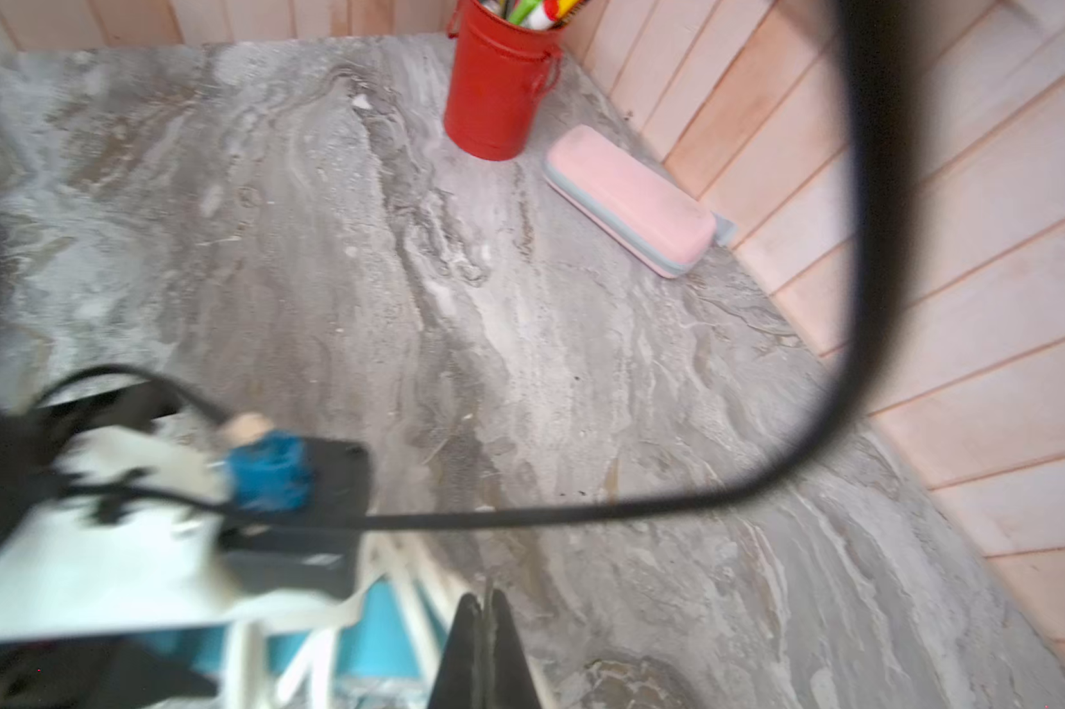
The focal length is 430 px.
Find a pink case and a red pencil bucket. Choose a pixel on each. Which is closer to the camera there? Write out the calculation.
Pink case: pixel (636, 205), depth ≈ 39.7 cm
Red pencil bucket: pixel (507, 58), depth ≈ 35.8 cm
Depths: 35.8 < 39.7
Closer: red pencil bucket
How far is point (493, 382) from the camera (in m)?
0.33
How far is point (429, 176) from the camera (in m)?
0.40
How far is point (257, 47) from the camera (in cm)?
42.6
